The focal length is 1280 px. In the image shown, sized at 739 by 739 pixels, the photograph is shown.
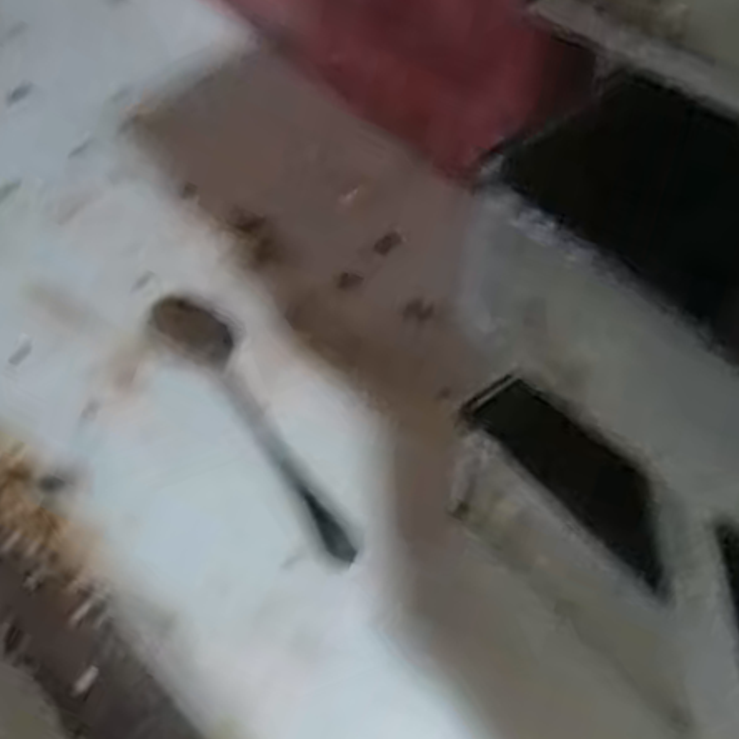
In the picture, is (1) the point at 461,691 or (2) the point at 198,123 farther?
(2) the point at 198,123

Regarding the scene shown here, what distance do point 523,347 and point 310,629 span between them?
0.177m

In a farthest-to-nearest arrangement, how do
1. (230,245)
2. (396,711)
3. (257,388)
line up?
(230,245) → (257,388) → (396,711)

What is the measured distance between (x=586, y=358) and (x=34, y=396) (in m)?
0.291

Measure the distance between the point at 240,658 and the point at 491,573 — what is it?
121 millimetres

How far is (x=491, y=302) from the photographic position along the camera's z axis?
425mm

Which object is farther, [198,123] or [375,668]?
[198,123]

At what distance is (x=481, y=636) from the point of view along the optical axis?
0.553 m

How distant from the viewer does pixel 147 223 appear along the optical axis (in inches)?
26.42

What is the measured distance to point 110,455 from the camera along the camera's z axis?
1.898 feet

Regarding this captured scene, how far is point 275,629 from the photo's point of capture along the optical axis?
0.533 meters

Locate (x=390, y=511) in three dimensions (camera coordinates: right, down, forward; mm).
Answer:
(9, 63, 575)

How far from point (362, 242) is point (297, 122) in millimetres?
86

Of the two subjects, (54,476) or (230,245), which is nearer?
(54,476)

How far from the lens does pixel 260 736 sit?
0.502 meters

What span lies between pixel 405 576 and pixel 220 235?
0.219 metres

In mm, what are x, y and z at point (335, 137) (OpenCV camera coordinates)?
(-19, -130, 716)

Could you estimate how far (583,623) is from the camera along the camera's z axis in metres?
0.567

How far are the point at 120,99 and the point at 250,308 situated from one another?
0.551ft

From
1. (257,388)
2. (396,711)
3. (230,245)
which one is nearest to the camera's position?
(396,711)

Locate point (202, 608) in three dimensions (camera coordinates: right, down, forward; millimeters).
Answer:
(-70, 99, 535)

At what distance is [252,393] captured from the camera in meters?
0.600

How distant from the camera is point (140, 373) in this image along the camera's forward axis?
60.5 cm
